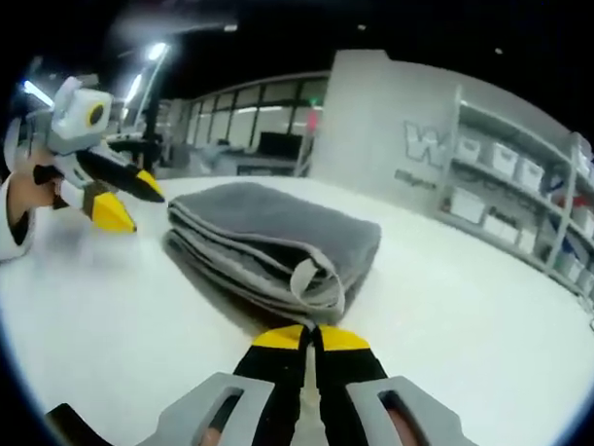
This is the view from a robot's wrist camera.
please estimate depth for the point at [448, 219]
A. 1.6 metres
B. 2.6 metres
C. 4.3 metres
Answer:
A
Tell me the distance between the camera and the point at [373, 96].
A. 2.1 metres
B. 0.7 metres
C. 1.0 metres
D. 1.4 metres
Answer:
A
depth of the point at [441, 160]
A. 3.3 metres
B. 1.9 metres
Answer:
B
Is the point at [465, 181] or the point at [465, 330] the nearer one?
A. the point at [465, 181]
B. the point at [465, 330]
Answer:
B
